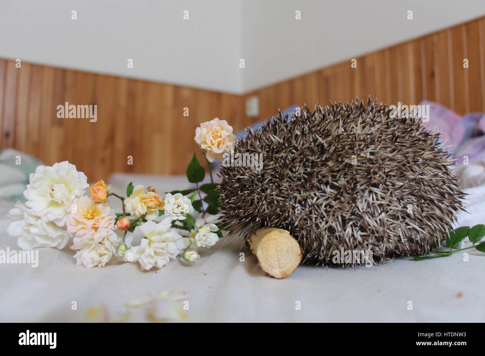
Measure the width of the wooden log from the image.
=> Approx. 4.3 centimetres
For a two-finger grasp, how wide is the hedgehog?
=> Approx. 13.2 centimetres
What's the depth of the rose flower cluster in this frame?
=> Approx. 40.8 centimetres
